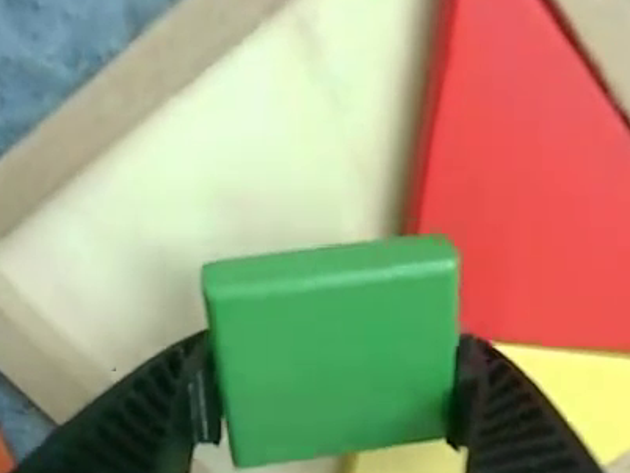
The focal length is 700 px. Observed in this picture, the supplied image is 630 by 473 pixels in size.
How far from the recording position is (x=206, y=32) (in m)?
0.10

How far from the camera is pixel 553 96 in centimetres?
10.8

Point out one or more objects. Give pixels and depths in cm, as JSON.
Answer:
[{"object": "red triangle", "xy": [549, 223], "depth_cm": 11.5}, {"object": "yellow triangle", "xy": [580, 400], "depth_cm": 12.8}, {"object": "square wooden tray", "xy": [159, 50], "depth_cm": 10.4}, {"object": "green square", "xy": [329, 339], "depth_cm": 10.0}]

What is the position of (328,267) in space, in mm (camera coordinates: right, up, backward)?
(2, -4, -97)

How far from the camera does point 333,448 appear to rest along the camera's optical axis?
111 mm

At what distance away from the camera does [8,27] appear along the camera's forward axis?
0.11 m

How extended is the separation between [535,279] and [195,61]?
0.07m

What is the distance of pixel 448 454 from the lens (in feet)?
0.43

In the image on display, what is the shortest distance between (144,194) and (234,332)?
3.4 centimetres

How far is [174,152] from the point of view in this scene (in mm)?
117

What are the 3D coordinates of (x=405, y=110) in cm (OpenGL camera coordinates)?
(1.5, 2.1, -11.5)

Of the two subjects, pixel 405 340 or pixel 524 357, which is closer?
pixel 405 340

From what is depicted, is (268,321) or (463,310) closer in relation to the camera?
(268,321)

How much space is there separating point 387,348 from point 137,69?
5.6 centimetres

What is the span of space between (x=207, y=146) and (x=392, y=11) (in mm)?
37

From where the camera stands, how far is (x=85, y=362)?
0.13 m

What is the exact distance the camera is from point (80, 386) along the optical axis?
4.95 inches

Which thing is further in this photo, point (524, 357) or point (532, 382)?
point (524, 357)
